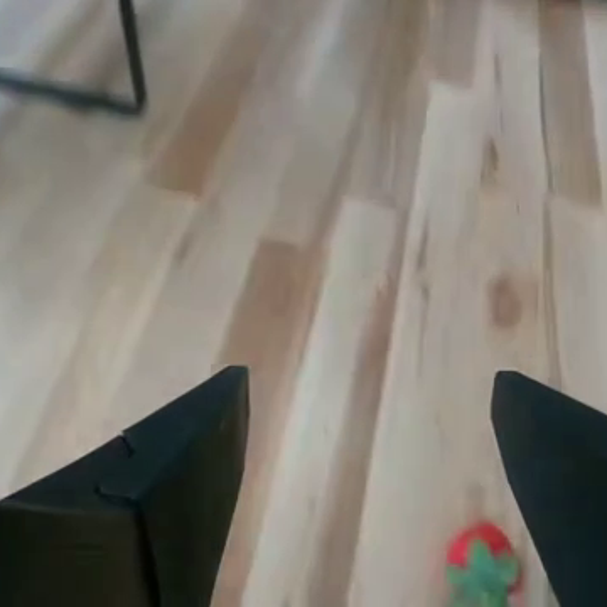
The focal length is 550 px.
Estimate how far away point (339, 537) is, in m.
0.248
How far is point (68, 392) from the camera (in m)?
0.268
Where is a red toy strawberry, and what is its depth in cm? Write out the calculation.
Pixel: (481, 562)
Opposite edges: (447, 564), (516, 564)
Size in pixels = 516 - 447 = 69 px
Actual size ≈ 3.0 cm
Distance from the camera = focal length * actual size / size in pixels = 550 * 3.0 / 69 = 23.9 cm
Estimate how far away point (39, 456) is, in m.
0.251
